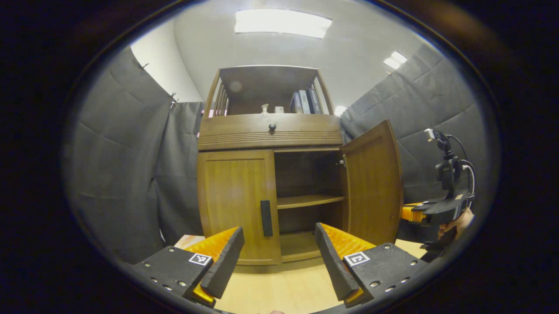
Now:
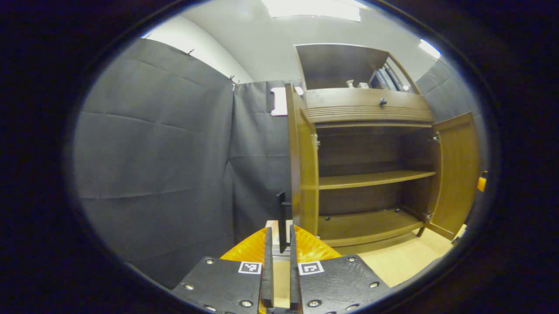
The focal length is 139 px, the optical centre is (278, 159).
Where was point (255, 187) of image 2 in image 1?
[177, 206]
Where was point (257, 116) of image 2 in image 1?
[183, 137]
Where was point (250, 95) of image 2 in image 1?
[183, 115]
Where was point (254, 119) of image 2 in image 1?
[181, 140]
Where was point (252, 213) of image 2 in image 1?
[176, 228]
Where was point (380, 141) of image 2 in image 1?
[291, 166]
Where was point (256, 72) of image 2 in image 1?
[203, 90]
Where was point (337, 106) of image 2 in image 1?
[221, 134]
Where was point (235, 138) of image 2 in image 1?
[162, 156]
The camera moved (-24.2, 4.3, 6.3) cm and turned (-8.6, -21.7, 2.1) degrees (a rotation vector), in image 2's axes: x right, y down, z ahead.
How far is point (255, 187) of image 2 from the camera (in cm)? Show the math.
In image 1: (177, 206)
Lens distortion: too large to triangulate
Depth ≈ 108.9 cm
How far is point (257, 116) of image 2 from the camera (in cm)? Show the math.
In image 1: (183, 137)
Lens distortion: too large to triangulate
Depth ≈ 121.2 cm
